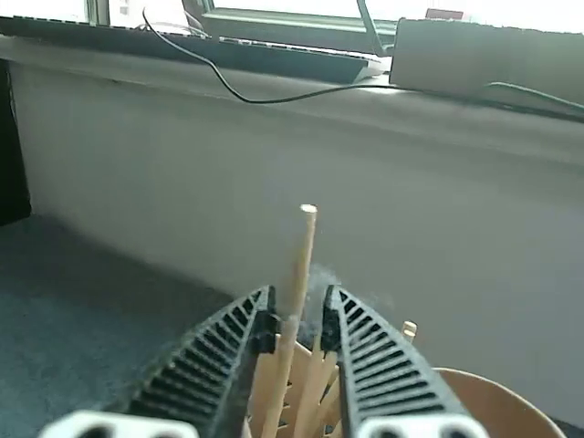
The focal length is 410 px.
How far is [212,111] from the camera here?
0.433 m

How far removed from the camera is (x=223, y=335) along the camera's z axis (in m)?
0.102

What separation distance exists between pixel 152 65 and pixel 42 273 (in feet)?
0.997

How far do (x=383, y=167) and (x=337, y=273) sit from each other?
0.128 m

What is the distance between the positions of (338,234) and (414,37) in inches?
7.61

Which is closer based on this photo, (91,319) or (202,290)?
(91,319)

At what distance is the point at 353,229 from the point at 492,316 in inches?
5.84

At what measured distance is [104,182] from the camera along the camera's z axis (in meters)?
0.551

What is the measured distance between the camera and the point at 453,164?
0.343 metres

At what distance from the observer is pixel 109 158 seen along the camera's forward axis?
0.531m

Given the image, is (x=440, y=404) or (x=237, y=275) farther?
(x=237, y=275)

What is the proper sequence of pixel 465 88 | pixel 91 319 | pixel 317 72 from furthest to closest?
pixel 91 319, pixel 317 72, pixel 465 88

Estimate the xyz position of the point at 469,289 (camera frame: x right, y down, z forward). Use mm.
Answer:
(152, 64, 377)

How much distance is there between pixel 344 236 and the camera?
1.366ft

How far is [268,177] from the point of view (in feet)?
1.416

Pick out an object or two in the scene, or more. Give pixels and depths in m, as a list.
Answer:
- paper cup (494,401): 0.167 m

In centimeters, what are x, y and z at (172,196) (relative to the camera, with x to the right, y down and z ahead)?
(-16.0, -2.8, 50.4)

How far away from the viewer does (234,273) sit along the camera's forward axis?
504mm
